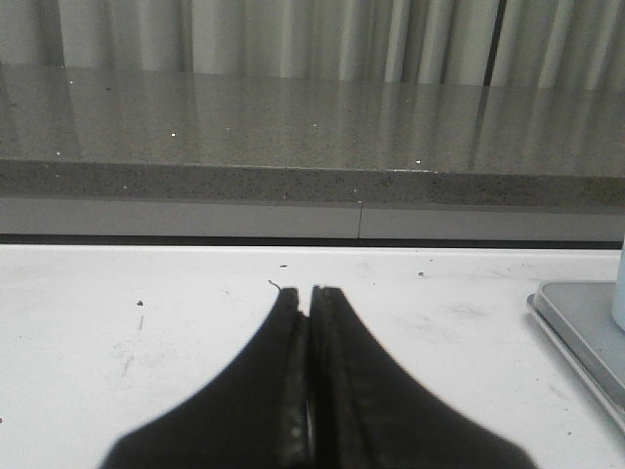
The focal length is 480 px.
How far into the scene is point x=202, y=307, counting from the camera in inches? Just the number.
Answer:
17.1
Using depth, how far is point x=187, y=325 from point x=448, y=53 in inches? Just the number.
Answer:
37.0
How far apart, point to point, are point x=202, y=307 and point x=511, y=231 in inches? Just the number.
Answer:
14.6
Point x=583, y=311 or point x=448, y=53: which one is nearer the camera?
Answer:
point x=583, y=311
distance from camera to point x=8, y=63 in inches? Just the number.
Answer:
40.6
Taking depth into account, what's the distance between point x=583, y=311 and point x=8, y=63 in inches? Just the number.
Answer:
45.4
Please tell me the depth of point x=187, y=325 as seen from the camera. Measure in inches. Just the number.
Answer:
16.1
